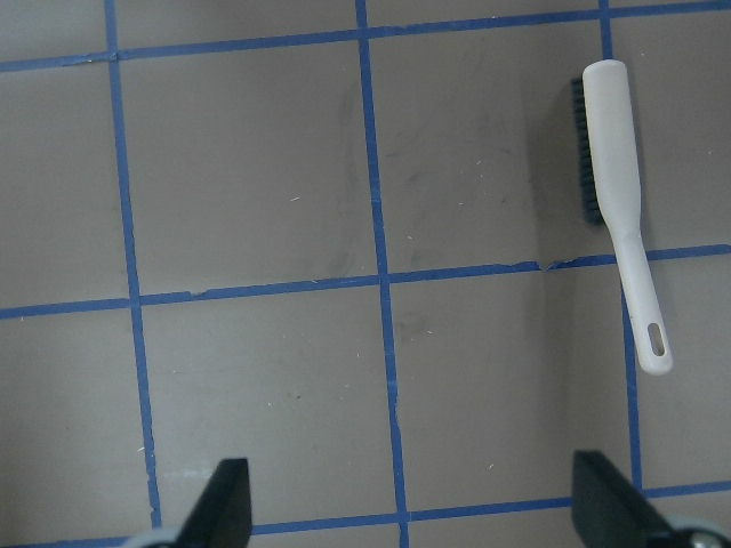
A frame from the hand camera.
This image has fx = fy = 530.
What's the depth to the spot at pixel (684, 362)?
Answer:
52.5 centimetres.
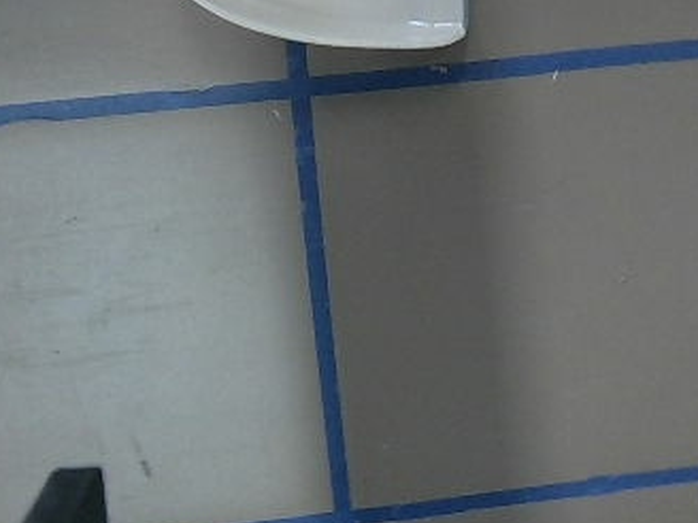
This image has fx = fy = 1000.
What's the depth to the spot at pixel (139, 432)?
Answer:
52.6 centimetres.
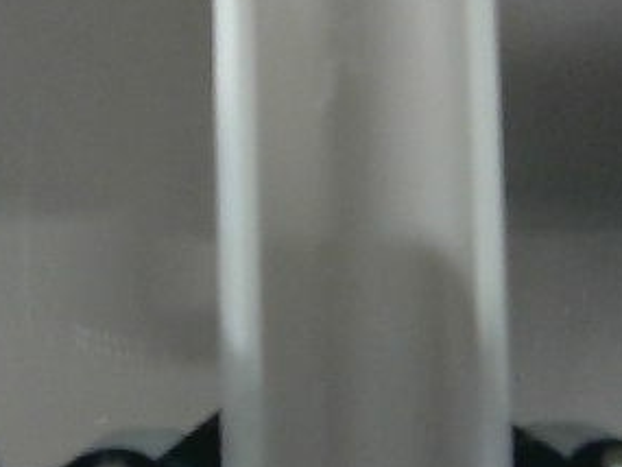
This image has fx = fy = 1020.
What's the depth to the spot at pixel (529, 420)?
Answer:
22.0 centimetres.
